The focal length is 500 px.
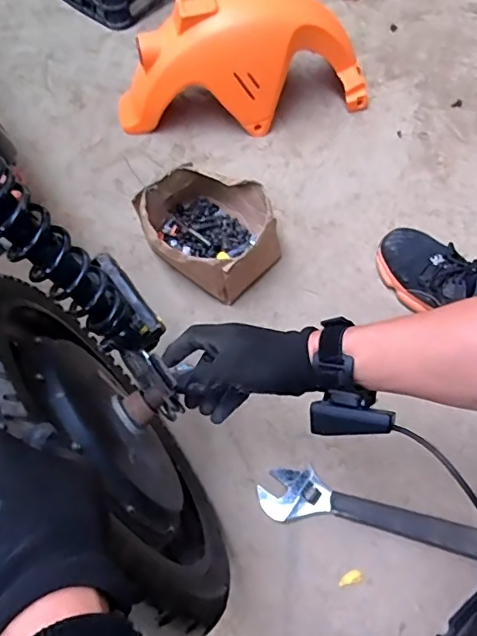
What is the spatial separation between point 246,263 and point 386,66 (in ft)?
1.953

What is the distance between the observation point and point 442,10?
42.25 inches

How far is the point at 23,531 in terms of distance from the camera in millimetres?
221

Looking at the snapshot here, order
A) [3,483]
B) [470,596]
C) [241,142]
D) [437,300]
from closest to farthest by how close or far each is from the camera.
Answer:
[3,483] → [470,596] → [437,300] → [241,142]

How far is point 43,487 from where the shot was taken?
23.9cm

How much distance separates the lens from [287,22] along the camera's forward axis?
828mm

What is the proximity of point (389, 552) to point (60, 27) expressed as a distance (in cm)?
124.4

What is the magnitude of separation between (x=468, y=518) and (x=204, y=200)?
0.608 m

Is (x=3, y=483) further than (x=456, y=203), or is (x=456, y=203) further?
(x=456, y=203)

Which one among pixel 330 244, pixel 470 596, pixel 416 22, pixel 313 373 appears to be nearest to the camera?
pixel 313 373

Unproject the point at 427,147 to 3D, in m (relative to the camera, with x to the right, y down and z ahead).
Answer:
(0.338, -0.306, 0.899)

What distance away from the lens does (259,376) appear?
0.444 m

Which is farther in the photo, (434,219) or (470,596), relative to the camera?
(434,219)

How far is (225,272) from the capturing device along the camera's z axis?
70.9cm

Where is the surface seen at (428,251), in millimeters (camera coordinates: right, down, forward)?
(272, -95, 721)

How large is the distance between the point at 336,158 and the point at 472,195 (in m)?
0.239

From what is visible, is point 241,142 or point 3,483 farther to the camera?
point 241,142

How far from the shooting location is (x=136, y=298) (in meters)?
0.508

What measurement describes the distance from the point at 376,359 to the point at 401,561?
1.132ft

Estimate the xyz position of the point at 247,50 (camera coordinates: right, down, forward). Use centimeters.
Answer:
(1.5, -44.4, 83.4)

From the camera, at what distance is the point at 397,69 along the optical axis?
100.1 centimetres

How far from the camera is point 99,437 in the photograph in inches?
16.11

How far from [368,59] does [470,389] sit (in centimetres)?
89.3
